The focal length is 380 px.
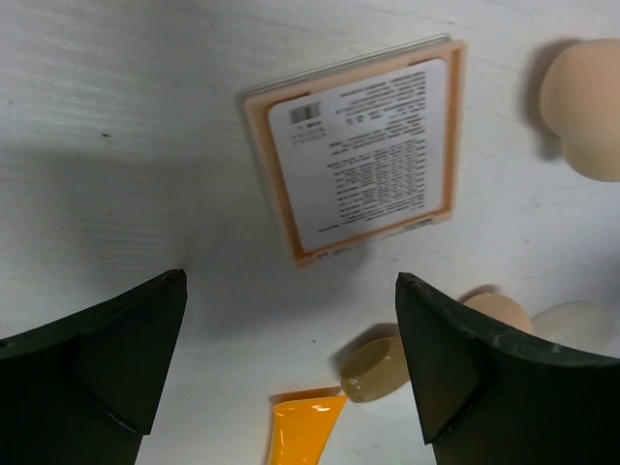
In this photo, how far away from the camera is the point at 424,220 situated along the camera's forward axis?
0.511 feet

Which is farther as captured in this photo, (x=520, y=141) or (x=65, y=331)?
(x=520, y=141)

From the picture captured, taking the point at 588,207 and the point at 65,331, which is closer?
the point at 65,331

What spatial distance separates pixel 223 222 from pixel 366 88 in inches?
2.72

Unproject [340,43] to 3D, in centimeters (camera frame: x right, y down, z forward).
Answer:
(1.2, -5.9, 11.6)

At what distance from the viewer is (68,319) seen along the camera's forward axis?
0.094 m

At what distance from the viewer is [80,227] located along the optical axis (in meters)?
0.129

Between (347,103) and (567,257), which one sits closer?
(347,103)

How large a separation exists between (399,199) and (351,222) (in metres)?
0.020

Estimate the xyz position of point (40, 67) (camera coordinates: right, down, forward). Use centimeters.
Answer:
(-7.0, -4.5, 10.0)

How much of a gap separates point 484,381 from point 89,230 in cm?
12.8

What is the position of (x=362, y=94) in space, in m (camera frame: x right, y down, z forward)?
(0.018, -0.044, 0.117)

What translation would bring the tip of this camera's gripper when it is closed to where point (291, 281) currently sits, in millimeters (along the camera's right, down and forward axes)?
(0, 3, 21)

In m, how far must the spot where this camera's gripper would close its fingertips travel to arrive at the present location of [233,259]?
0.024

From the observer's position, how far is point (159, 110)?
11.4 cm

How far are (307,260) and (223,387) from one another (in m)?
0.101

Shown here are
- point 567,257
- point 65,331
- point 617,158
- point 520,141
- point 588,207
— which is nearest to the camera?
point 65,331

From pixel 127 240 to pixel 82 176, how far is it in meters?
0.028

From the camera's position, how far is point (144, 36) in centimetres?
10.2

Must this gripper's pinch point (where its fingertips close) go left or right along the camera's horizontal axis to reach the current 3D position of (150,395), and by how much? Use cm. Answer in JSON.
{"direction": "left", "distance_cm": 4.2}

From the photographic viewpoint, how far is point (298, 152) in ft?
0.403

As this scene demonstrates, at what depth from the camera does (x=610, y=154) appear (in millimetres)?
132

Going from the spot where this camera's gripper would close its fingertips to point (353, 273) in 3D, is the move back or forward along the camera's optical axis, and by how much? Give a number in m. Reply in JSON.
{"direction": "forward", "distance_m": 0.029}

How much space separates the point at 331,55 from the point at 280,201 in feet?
0.161

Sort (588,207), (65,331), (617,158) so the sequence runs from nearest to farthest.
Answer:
(65,331), (617,158), (588,207)

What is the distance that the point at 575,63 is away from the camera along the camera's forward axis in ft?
0.403

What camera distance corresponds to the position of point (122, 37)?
10.1 cm
